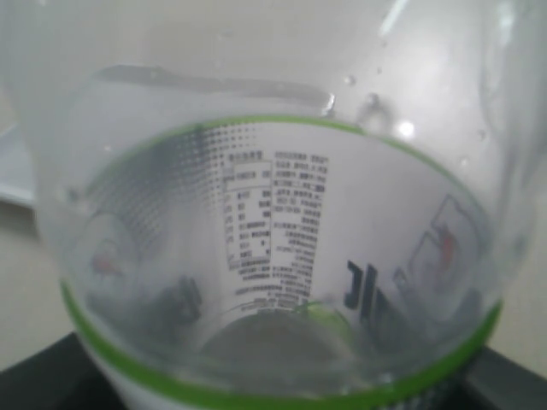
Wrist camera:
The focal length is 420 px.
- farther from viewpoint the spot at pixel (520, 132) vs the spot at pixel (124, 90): The spot at pixel (124, 90).
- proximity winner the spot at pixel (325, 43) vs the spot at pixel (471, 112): The spot at pixel (471, 112).
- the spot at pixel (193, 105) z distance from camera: 14.8 inches.
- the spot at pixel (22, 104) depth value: 16.4 inches.
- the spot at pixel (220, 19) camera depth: 18.1 inches.
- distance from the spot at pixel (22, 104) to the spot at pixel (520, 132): 17.2 inches.
